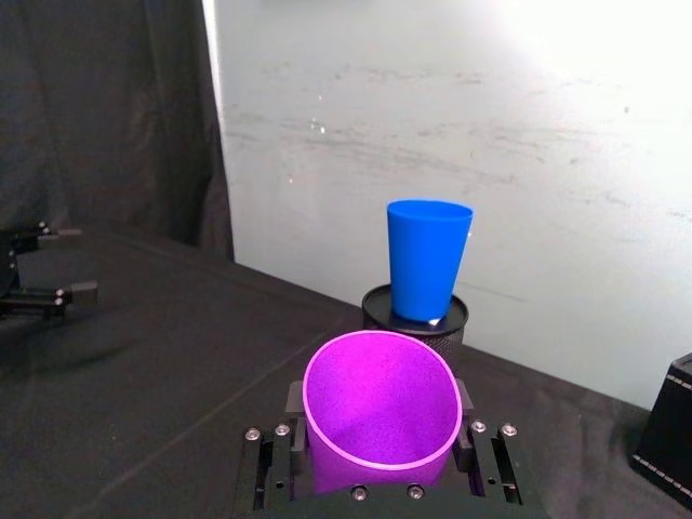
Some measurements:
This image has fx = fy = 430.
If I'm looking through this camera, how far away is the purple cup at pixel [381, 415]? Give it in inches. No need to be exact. It's roughly 7 in from the lens.
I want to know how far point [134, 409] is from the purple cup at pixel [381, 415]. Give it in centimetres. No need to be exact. Around 27 cm.
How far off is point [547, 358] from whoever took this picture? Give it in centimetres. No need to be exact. 70 cm from the camera.
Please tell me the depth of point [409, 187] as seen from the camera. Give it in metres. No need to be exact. Approximately 0.76 m.
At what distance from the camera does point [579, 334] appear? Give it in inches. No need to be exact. 26 in or so.
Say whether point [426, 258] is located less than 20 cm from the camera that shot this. No
